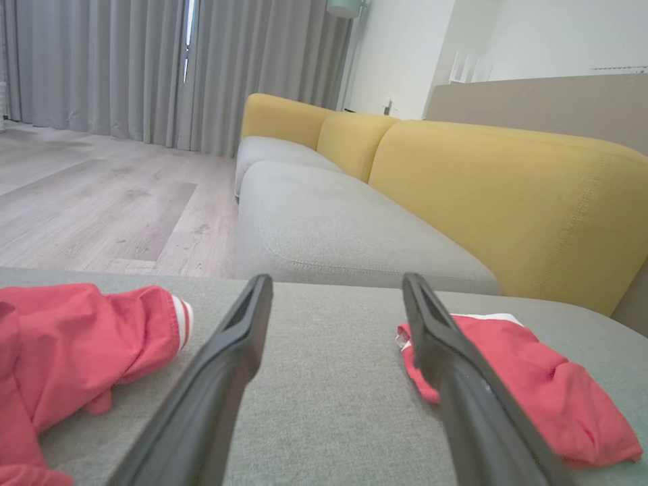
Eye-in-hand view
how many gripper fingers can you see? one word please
two
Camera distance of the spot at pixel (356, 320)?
Approx. 0.347m.
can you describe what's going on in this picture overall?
a two-fingered gripper is reaching over a grey cushioned surface with red fabric lying on the left and right. behind it is a sofa with grey seats and a yellow backrest. there's also a pale wood floor and long grey curtains in the background.
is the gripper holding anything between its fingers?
no, nothing between them
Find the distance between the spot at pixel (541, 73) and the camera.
Approx. 1.444m.
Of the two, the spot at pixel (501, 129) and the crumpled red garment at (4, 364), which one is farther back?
The spot at pixel (501, 129).
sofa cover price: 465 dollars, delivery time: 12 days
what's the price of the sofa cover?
465 dollars
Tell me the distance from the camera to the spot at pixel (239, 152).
Approx. 2.108m.
